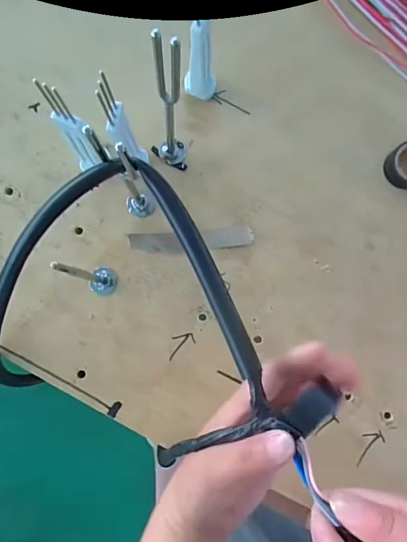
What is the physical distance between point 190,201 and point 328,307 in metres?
0.161

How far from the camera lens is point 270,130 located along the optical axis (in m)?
0.395

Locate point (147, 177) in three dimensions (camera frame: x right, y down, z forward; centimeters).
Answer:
(-3.6, -6.0, 26.7)

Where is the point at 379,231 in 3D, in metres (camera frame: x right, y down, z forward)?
(0.164, -0.037, 0.387)

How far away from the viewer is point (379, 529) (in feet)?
0.687

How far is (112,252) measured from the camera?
0.382 m

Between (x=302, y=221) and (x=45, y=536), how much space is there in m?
1.164

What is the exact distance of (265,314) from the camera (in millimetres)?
379

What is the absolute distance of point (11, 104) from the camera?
392 millimetres

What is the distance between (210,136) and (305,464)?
0.955ft

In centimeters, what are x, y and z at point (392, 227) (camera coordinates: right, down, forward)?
(17.6, -4.1, 38.8)

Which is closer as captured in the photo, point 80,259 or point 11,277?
point 11,277

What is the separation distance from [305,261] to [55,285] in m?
0.231

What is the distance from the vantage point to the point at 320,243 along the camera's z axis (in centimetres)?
38.6

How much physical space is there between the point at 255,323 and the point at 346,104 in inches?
8.83

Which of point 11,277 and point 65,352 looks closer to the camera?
point 11,277

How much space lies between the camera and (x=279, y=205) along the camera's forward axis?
0.389 m

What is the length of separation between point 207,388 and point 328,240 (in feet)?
0.575

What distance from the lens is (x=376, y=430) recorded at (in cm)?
37.3

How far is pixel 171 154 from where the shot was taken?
0.386m
